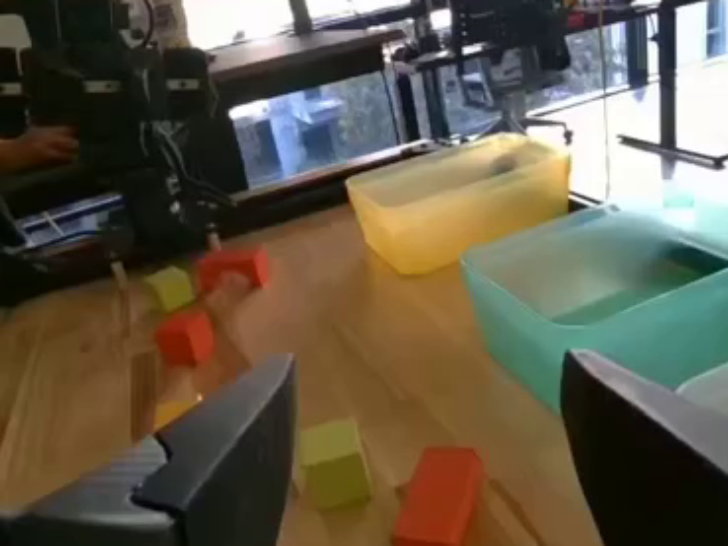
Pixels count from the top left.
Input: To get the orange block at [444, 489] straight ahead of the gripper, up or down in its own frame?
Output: down
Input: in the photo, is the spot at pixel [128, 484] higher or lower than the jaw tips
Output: lower
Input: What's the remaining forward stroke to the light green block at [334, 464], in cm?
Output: 16.7 cm
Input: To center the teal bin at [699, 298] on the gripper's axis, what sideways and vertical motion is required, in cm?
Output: right 15.6 cm, down 7.4 cm
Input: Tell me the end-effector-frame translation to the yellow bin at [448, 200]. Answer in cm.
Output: right 4.8 cm, down 7.7 cm, forward 42.1 cm
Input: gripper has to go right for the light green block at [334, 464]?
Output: no
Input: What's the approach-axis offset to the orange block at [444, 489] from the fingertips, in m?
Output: 0.153 m
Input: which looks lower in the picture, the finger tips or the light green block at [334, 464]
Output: the light green block at [334, 464]
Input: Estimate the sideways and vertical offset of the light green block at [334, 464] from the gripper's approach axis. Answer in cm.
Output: left 3.2 cm, down 14.6 cm
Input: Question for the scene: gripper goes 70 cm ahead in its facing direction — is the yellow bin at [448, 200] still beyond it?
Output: no
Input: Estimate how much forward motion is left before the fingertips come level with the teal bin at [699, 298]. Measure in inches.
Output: 8.2 in
